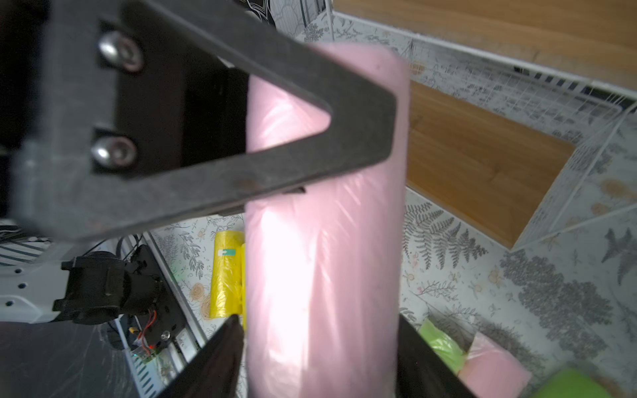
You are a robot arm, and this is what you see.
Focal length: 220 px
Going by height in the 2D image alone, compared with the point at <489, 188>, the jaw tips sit lower.
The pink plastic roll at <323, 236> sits 5.5 cm from the gripper's fingertips.
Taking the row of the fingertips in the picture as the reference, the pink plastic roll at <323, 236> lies above it.
